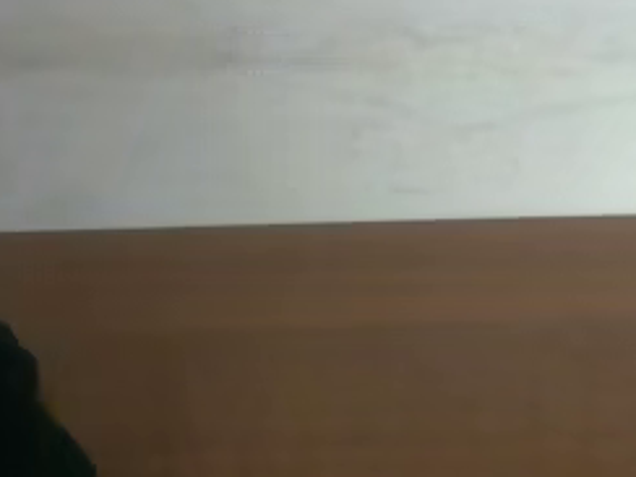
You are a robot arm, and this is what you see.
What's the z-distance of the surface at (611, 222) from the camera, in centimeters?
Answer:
Depth: 59.2 cm.
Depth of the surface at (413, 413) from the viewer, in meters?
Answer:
Roughly 0.412 m from the viewpoint.
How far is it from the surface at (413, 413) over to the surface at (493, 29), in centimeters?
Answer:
I'd say 28.8 cm.
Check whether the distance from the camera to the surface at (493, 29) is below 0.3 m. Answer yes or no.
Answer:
no
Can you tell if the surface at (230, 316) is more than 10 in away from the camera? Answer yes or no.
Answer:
yes
